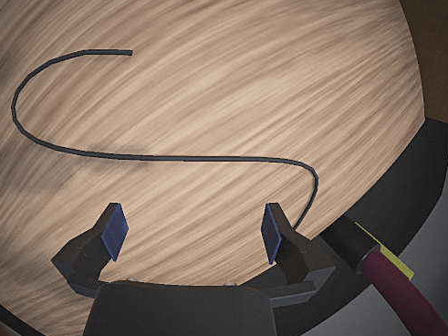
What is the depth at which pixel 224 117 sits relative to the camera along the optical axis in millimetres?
180

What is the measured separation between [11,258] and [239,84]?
0.399 meters

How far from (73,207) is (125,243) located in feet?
0.233

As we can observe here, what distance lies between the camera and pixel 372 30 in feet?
0.614

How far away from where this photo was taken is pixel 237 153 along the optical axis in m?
0.196

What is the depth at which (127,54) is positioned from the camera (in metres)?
0.134

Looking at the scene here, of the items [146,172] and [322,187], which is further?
[322,187]

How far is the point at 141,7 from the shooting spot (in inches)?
4.90

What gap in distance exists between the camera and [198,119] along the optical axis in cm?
17.5

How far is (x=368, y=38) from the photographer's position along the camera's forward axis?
7.47 inches

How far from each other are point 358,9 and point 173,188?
33.1 centimetres

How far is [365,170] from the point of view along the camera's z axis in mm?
264

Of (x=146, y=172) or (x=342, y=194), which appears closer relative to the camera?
(x=146, y=172)

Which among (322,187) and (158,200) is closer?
(158,200)

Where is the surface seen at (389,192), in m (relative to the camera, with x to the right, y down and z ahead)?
(1.904, 0.275, 1.784)

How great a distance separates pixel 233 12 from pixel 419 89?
407 millimetres

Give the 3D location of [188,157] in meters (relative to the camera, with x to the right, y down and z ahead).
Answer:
(-0.032, -0.009, 0.180)

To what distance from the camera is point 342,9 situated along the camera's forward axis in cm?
16.8

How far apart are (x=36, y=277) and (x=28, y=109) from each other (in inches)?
10.22

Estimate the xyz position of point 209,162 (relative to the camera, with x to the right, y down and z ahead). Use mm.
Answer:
(-14, -6, 191)

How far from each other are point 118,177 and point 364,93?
0.312 meters
